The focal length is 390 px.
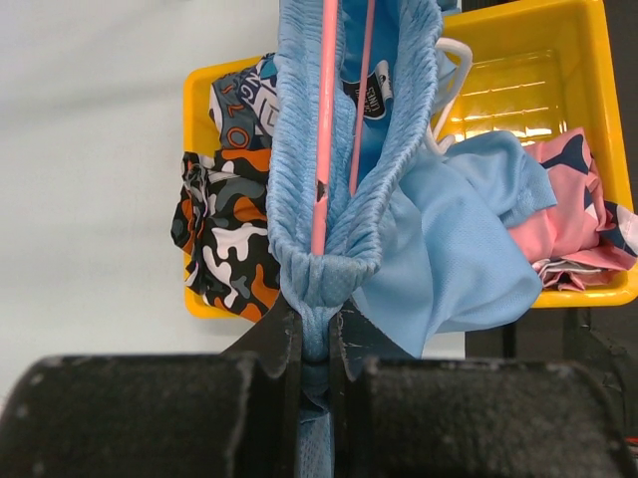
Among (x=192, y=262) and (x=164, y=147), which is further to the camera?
(x=164, y=147)

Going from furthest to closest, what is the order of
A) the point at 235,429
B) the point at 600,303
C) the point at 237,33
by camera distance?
the point at 237,33
the point at 600,303
the point at 235,429

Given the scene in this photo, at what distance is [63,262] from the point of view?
0.489 m

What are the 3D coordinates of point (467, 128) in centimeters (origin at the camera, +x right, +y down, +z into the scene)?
(13.9, -10.9, 37.2)

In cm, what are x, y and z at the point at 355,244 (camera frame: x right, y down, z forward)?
(1.0, 0.1, 11.4)

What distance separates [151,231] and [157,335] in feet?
0.397

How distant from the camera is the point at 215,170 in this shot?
357 millimetres

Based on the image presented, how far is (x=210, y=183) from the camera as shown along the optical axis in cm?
36.5

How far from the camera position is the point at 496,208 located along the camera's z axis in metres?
0.270

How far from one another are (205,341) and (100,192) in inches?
9.24

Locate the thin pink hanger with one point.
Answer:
(322, 149)

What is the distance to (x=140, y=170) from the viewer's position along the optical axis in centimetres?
47.2

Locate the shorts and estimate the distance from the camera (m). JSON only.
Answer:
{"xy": [449, 249], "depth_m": 0.265}

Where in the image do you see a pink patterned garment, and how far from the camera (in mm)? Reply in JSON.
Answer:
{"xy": [573, 229], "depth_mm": 279}

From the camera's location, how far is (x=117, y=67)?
0.497 m

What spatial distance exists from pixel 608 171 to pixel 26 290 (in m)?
0.645

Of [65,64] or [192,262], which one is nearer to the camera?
[192,262]

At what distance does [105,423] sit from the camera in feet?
0.103

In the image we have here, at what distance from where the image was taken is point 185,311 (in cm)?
43.7

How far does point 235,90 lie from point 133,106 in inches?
8.44
